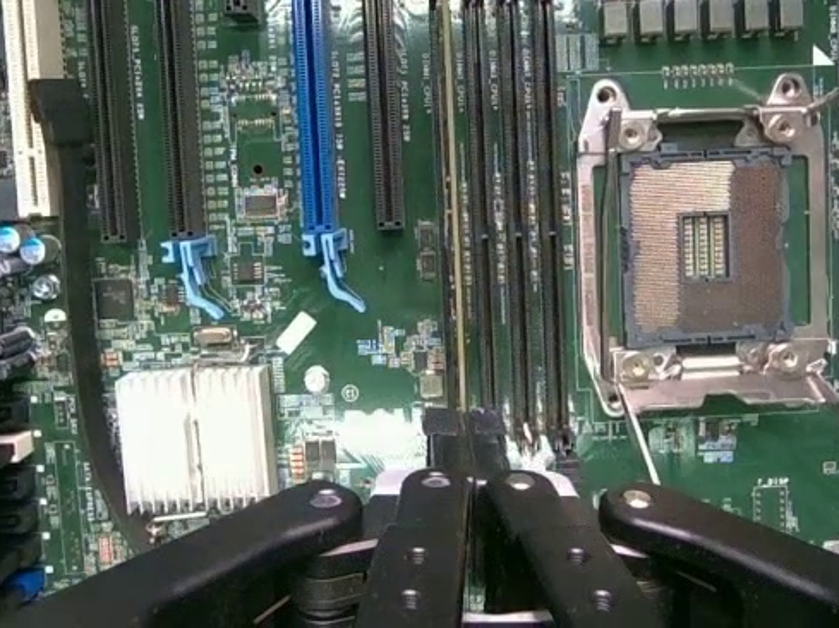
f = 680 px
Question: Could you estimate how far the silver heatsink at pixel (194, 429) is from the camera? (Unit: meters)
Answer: ~0.202 m

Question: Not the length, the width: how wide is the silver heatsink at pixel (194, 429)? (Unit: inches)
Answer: ~1.8 in

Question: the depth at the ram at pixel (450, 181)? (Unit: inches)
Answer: ~8.1 in

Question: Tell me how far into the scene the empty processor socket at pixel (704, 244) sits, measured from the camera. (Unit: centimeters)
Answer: ~20.6 cm

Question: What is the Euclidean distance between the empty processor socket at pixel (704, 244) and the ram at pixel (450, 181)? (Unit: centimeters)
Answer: ~8.0 cm

